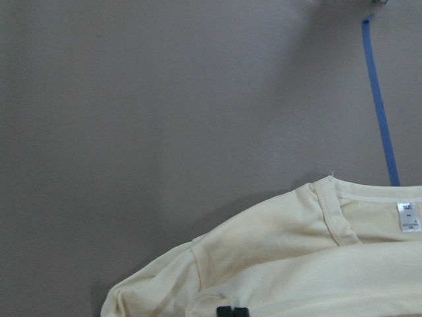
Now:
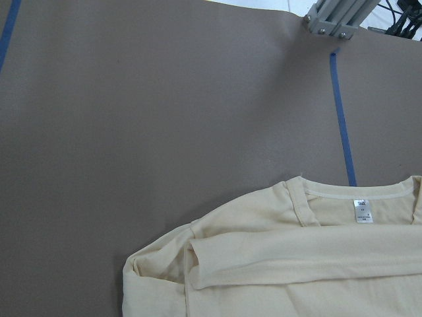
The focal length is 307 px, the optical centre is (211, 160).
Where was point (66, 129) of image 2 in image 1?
[30, 122]
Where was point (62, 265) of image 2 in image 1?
[25, 303]
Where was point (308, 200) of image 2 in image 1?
[342, 206]
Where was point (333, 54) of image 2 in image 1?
[367, 21]
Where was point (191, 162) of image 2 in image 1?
[191, 162]
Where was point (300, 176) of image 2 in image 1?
[331, 175]
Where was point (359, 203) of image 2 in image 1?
[404, 208]
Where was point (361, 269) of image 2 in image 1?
[410, 293]
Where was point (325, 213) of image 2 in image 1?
[363, 222]
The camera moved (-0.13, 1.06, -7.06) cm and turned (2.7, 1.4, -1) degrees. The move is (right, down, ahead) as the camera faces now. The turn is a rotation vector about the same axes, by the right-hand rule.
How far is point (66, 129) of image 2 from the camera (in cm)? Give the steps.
Match in image 1: (30, 122)
Lens distortion: small
With the camera's turn undone = (30, 122) rotated by (-2.7, -1.4, 1) degrees = (21, 133)
Shift in x = 21 - 66 = -45 px
Pixels from centre = 21 - 211 = -190 px
Depth = (focal length * move right - pixels from centre * move ahead) / shift = (307 * (-0.13) - (-190) * (-7.06)) / (-45) = (-39.91 - 1341.4) / (-45) = -1381.31 / (-45) = 30.7 cm
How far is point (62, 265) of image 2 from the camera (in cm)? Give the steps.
Match in image 1: (25, 303)
Lens distortion: small
With the camera's turn undone = (25, 303) rotated by (-2.7, -1.4, 1) degrees = (7, 320)
Shift in x = 7 - 62 = -55 px
Pixels from centre = 7 - 211 = -204 px
Depth = (focal length * move right - pixels from centre * move ahead) / shift = (307 * (-0.13) - (-204) * (-7.06)) / (-55) = (-39.91 - 1440.24) / (-55) = -1480.15 / (-55) = 26.9 cm
